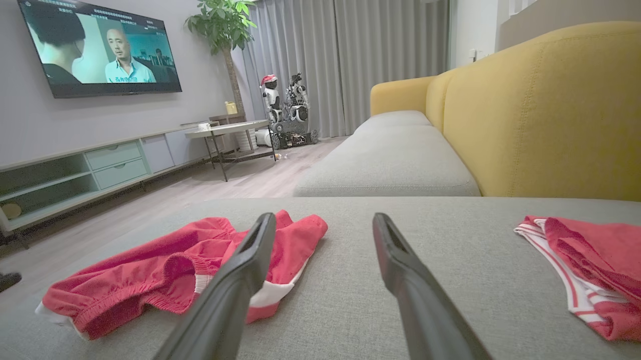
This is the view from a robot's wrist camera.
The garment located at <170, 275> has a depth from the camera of 30.0 centimeters.
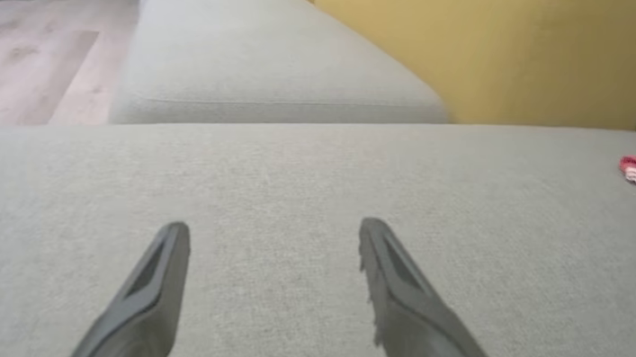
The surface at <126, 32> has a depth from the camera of 224.0 centimeters.
